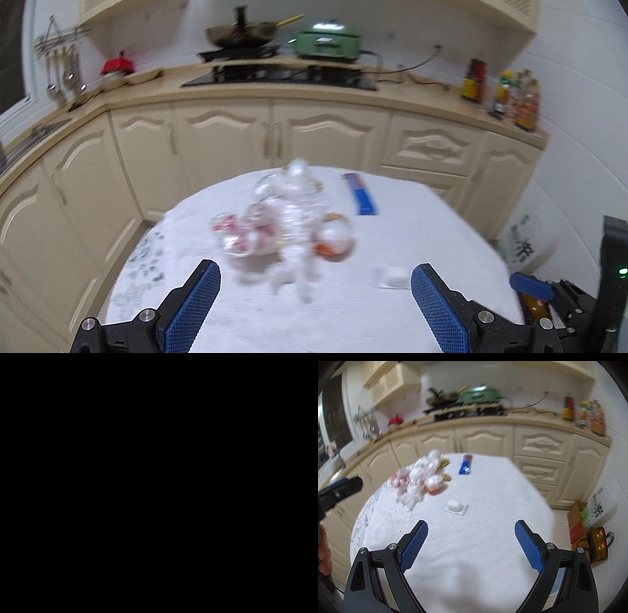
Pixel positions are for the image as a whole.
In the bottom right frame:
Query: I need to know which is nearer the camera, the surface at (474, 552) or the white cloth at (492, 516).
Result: The surface at (474, 552)
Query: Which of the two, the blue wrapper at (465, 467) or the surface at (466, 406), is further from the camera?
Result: The surface at (466, 406)
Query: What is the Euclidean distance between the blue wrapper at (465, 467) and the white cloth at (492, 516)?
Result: 18.6 cm
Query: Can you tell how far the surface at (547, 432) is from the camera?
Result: 54.3 cm
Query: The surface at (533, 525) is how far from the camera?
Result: 17.9 cm
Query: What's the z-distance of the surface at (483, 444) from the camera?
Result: 75.2 cm
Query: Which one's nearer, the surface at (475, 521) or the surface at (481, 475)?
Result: The surface at (475, 521)
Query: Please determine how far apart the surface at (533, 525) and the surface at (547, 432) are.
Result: 64.4 cm
